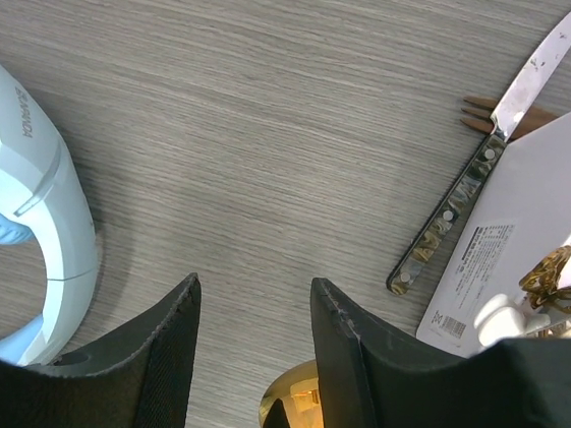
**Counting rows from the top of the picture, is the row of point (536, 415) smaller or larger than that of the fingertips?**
larger

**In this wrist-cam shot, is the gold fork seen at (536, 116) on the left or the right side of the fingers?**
right

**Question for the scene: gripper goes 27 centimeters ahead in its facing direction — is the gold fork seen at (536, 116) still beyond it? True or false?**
false

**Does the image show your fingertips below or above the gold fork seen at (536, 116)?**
below

